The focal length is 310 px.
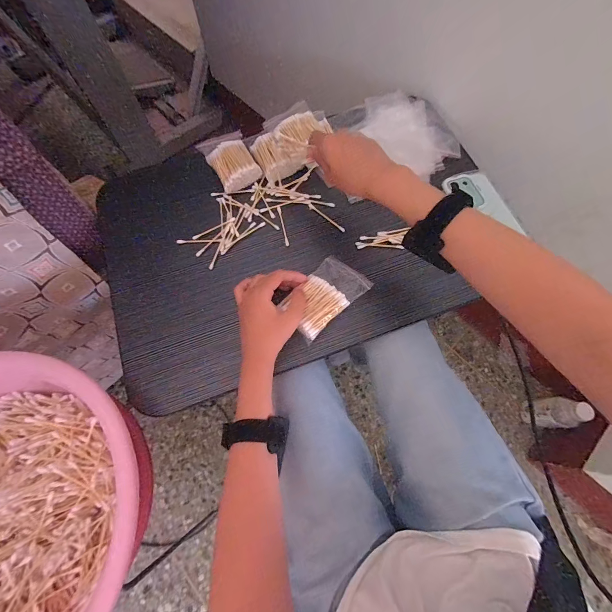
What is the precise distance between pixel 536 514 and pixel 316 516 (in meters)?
0.29

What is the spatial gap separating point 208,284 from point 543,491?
0.92 meters

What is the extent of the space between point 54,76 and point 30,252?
3.612 ft

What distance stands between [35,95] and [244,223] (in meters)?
1.19

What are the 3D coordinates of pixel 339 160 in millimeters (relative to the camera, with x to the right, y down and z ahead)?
(36, -159, 335)

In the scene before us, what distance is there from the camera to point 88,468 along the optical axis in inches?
14.11

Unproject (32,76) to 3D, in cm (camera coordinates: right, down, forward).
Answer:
(-93.0, -78.2, 105.0)

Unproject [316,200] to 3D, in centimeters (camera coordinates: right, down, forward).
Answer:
(1.5, -16.0, 46.9)

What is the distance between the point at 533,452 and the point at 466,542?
0.59m

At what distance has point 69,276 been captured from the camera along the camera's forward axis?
1.542 ft

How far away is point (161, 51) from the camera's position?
120.3cm

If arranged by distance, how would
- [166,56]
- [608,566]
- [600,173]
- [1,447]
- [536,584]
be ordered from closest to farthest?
[536,584], [1,447], [600,173], [608,566], [166,56]

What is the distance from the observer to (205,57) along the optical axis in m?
1.01

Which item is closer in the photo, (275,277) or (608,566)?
(275,277)

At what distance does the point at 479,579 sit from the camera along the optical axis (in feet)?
1.09

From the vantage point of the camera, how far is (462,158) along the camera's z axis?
19.80 inches

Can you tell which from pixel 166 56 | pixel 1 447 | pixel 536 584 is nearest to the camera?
pixel 536 584

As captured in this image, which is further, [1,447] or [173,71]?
[173,71]

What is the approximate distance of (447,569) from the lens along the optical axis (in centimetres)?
34.3

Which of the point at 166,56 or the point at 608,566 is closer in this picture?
the point at 608,566

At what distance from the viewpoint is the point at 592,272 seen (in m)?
0.53

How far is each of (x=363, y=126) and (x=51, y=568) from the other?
2.277 ft

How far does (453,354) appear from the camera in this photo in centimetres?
88.5
